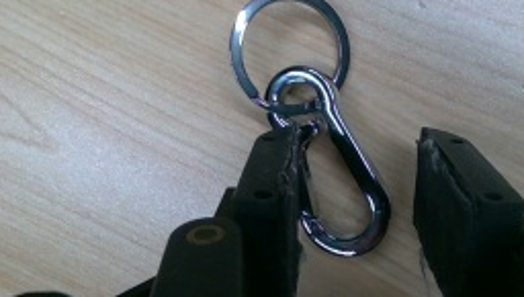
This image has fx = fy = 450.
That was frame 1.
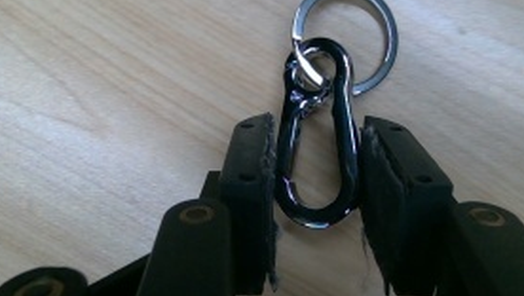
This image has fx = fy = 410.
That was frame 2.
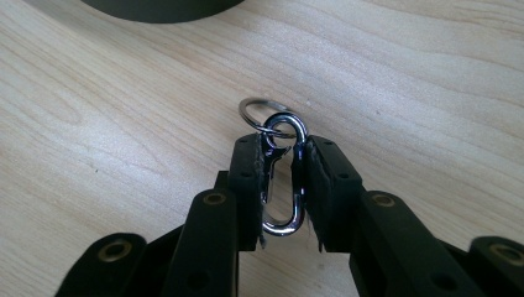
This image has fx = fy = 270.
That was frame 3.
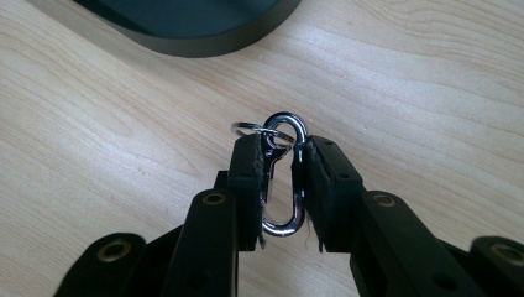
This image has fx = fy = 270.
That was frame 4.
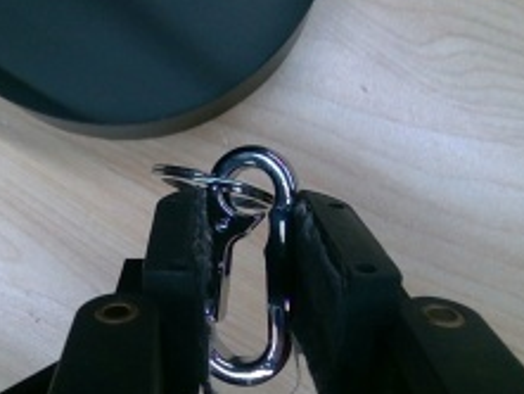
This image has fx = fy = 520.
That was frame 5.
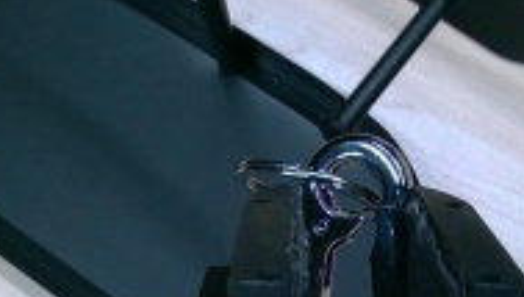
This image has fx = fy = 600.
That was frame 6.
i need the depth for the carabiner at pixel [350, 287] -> 29.4 centimetres
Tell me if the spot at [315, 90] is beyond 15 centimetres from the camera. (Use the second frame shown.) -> no
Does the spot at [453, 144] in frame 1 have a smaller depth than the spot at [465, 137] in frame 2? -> yes
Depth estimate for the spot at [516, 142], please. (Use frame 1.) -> 10.4 centimetres
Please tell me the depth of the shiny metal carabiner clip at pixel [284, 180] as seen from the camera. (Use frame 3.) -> 11.2 centimetres
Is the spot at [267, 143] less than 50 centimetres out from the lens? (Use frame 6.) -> yes
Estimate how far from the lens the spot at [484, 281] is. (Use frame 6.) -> 7.1 centimetres
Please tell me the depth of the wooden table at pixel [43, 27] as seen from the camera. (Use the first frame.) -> 12.5 centimetres
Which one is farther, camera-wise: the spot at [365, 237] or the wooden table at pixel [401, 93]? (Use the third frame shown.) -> the wooden table at pixel [401, 93]
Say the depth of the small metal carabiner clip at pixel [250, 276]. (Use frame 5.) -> 19.6 centimetres
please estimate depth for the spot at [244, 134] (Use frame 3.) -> 12.5 centimetres
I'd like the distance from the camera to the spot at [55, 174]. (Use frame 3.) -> 12.9 centimetres
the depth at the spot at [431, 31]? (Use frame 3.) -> 12.5 centimetres
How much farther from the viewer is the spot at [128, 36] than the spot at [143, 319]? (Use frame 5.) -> 12.9 centimetres
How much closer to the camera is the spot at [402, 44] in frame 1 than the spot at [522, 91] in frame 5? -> 10.1 centimetres
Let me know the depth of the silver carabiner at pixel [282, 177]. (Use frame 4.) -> 16.1 centimetres
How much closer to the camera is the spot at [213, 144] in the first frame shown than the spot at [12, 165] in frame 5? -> 7.5 centimetres
